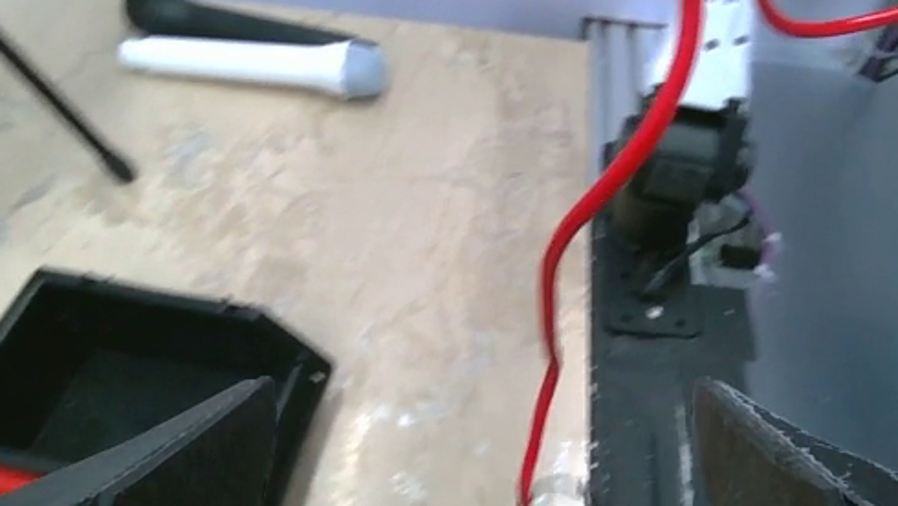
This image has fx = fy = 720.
What is the current distance between the fingertips and the black bin @ (88, 365)? [mm] Answer in a sentence.
Answer: Distance from the claw tips to the black bin @ (88, 365) is estimated at 428 mm.
